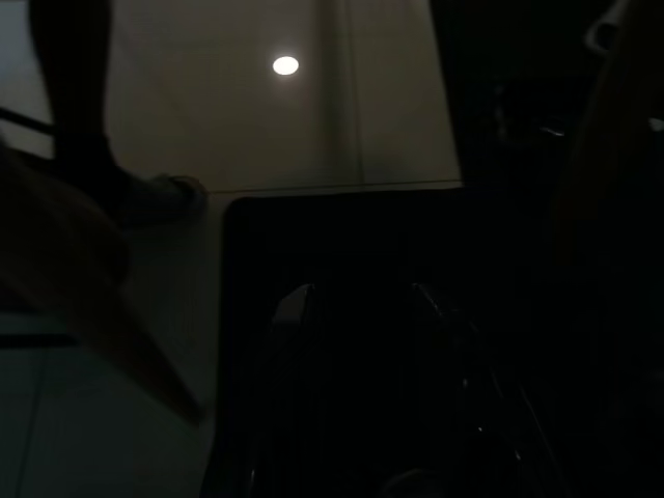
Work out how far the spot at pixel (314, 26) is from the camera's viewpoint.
104 centimetres
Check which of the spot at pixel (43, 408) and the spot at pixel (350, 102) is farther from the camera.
The spot at pixel (350, 102)
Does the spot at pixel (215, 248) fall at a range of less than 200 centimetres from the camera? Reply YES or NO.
YES
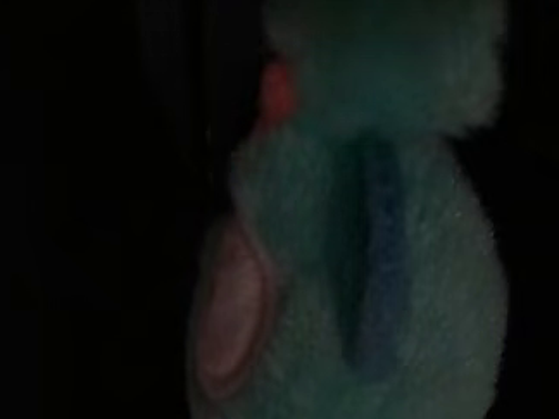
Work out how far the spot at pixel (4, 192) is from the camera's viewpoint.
66 centimetres
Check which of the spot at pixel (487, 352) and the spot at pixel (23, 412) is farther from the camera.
The spot at pixel (23, 412)
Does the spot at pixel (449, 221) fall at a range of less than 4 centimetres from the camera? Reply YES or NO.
NO
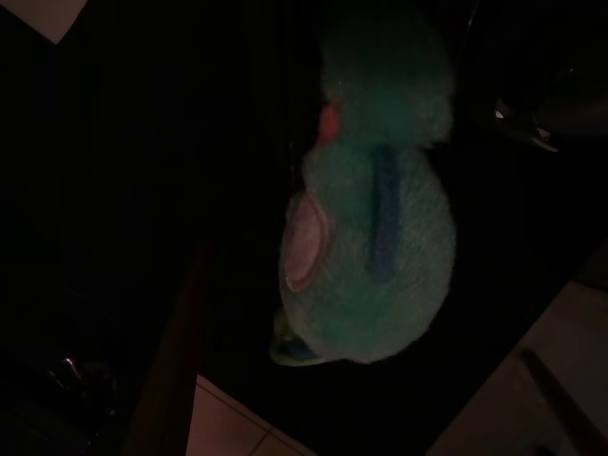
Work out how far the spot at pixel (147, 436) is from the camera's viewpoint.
29 centimetres
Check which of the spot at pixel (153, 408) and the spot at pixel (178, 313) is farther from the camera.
The spot at pixel (178, 313)
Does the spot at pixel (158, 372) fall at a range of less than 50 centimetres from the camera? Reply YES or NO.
YES
